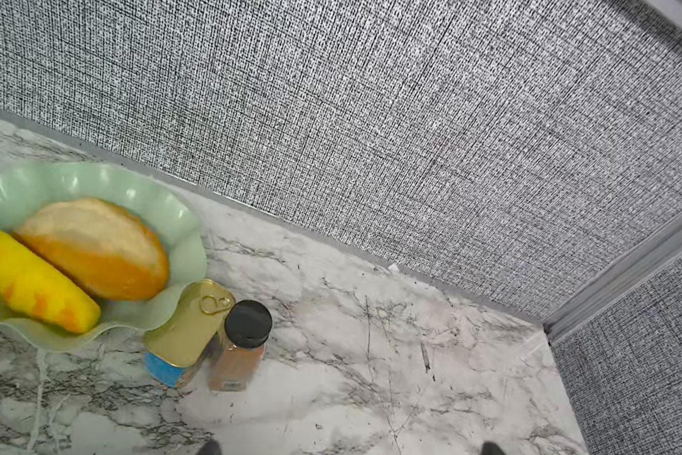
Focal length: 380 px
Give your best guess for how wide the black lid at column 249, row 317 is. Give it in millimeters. It's about 41 millimeters across.
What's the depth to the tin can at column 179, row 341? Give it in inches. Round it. The depth is 15 inches.
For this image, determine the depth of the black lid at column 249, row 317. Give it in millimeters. Somewhere near 353 millimeters.
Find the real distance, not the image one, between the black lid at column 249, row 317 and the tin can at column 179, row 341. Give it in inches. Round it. About 3 inches.
